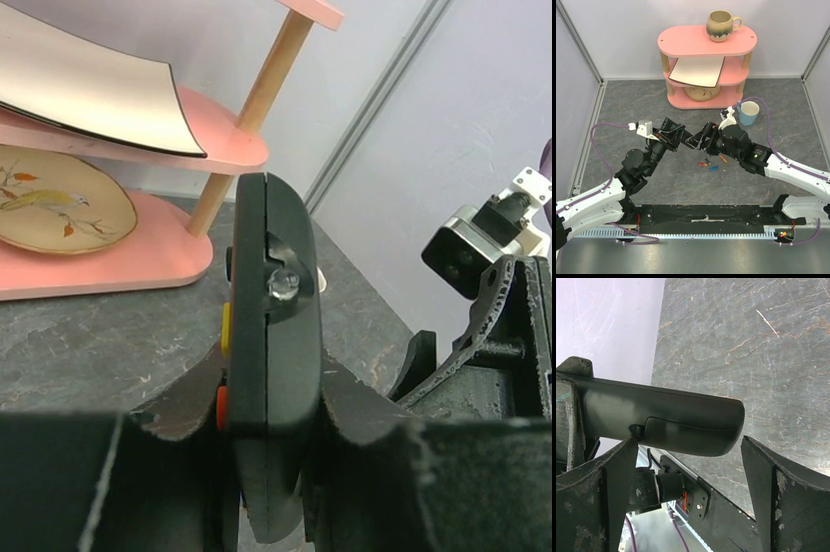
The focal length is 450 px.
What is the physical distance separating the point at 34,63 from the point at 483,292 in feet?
1.336

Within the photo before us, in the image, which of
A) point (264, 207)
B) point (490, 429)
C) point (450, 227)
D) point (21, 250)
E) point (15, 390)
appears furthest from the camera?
point (21, 250)

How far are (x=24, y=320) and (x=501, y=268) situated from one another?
0.426 metres

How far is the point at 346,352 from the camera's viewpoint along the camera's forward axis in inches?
26.05

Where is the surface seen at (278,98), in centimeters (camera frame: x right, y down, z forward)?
(0.5, -30.4, 77.0)

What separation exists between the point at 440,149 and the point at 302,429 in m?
0.824

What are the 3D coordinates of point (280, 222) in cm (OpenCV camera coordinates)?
(0.1, -1.1, 9.4)

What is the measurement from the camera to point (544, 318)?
0.167m

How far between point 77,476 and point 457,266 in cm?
24.7

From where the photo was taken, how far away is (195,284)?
0.606 metres

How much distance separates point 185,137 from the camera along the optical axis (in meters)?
0.407

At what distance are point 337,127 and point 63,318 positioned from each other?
64.5 cm

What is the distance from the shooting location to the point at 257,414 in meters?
0.073

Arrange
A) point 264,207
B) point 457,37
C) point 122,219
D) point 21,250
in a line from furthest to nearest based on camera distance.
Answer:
point 457,37
point 122,219
point 21,250
point 264,207

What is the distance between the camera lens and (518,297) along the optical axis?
0.174m

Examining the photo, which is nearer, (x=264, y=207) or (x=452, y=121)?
(x=264, y=207)

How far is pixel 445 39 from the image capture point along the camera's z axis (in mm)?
790

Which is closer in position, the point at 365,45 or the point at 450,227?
the point at 450,227

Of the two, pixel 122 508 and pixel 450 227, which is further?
pixel 450 227

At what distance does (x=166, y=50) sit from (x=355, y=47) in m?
0.346

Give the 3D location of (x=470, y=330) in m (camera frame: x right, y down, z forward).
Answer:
(0.078, 0.022, 0.180)

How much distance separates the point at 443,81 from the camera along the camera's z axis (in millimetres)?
796

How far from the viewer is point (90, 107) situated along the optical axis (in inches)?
14.56
